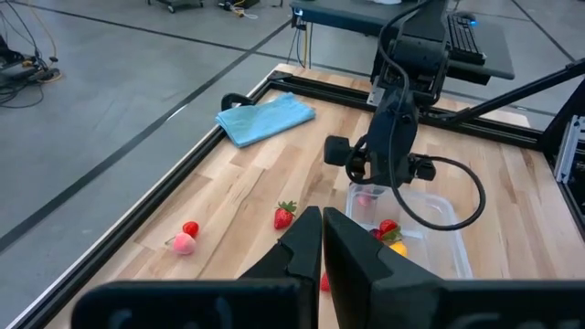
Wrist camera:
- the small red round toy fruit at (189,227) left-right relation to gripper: left
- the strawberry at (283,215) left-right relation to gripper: left
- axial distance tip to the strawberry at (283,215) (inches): 12.0
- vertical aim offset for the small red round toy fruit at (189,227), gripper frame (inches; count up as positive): -6.7
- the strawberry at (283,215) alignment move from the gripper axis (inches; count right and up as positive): [-1.1, -6.7]
